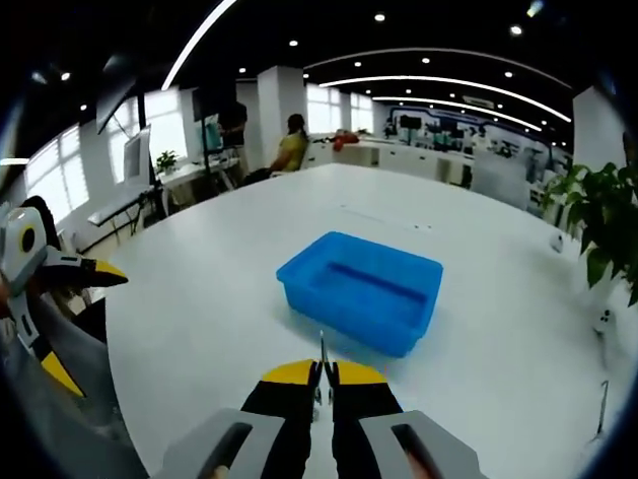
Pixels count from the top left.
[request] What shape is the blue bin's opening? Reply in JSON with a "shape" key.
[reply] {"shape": "rounded rectangle"}
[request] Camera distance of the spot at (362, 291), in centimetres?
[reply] 27.2 centimetres
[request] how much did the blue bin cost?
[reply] Can't tell the bin's price from a photo.
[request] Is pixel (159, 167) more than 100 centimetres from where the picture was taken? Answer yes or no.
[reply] yes
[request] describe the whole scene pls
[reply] A wide fisheye view of an open-plan office with a dark ceiling and strip lights, seen over a big white table. An empty blue plastic bin sits on the table in front of a gripper with yellow-tipped fingers, and a second gripper is at the left edge. Someone in a yellow top sits in the background, and there's a leafy plant on the right.
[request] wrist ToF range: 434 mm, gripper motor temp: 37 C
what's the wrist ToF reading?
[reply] 434 mm
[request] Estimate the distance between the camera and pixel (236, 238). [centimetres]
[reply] 42.6 centimetres
